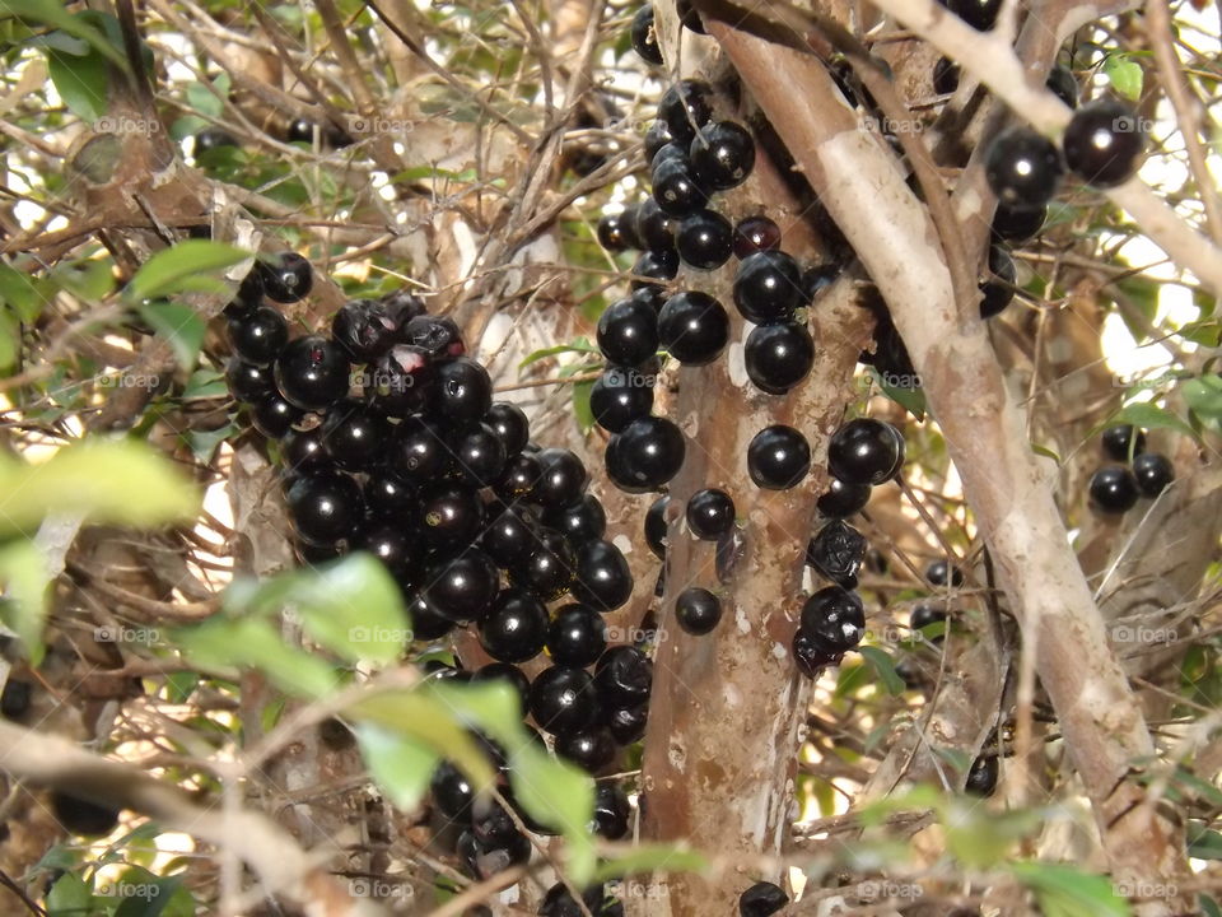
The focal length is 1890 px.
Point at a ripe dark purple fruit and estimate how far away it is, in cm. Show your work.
Location: (1105, 143)
Opposite edges: (1096, 186), (1113, 99)
Size in the image = sqrt((1113 - 1096)**2 + (186 - 99)**2) = 89 px
Real size ~ 2.3 cm
Distance = focal length * real size / size in the image = 1890 * 2.3 / 89 = 48.8 cm
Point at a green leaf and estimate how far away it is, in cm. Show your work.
Location: (256, 655)
Opposite edges: (176, 631), (337, 682)
Size in the image = sqrt((337 - 176)**2 + (682 - 631)**2) = 169 px
Real size ~ 3.5 cm
Distance = focal length * real size / size in the image = 1890 * 3.5 / 169 = 39.1 cm
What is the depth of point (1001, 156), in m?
0.516
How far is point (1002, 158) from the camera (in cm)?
51.5
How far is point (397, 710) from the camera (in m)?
0.379
